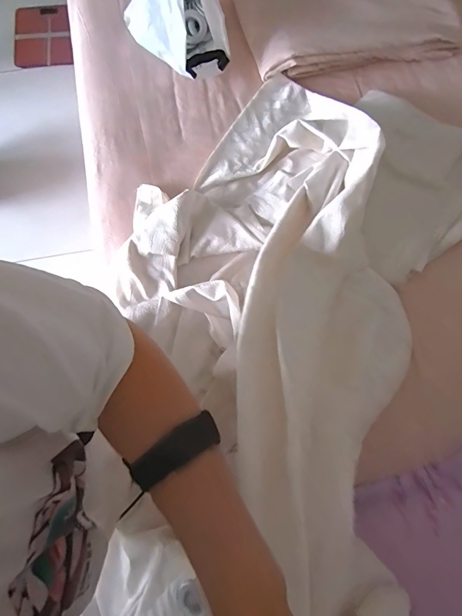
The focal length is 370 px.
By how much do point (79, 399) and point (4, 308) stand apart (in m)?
0.073

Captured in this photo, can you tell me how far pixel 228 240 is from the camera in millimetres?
819

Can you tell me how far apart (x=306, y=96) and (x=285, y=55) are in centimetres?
10.8

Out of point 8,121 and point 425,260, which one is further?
point 8,121

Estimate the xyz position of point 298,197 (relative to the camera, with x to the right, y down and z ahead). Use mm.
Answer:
(144, -241, 765)

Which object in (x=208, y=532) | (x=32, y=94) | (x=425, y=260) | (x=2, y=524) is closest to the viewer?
(x=2, y=524)

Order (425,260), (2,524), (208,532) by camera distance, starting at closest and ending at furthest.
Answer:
(2,524), (208,532), (425,260)

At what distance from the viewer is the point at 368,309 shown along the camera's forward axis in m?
0.732

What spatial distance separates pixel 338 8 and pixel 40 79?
3.710 ft

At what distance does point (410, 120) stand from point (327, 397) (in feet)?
2.205

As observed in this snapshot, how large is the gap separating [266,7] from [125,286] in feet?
2.517

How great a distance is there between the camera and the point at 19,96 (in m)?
1.303

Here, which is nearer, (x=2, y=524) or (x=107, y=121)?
(x=2, y=524)

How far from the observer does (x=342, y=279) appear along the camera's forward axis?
763 mm

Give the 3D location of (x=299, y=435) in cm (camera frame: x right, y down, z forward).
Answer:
(8.6, 15.5, 49.3)

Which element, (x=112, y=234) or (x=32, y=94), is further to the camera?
(x=32, y=94)

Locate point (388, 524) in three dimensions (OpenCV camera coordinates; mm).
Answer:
(310, 416, 796)

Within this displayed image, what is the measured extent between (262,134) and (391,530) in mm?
902

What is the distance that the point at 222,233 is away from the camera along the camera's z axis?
820mm

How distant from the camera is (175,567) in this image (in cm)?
71.7

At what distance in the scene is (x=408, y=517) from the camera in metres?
0.788

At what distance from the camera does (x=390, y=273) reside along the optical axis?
0.831 metres

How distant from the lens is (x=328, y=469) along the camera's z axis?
1.605 ft
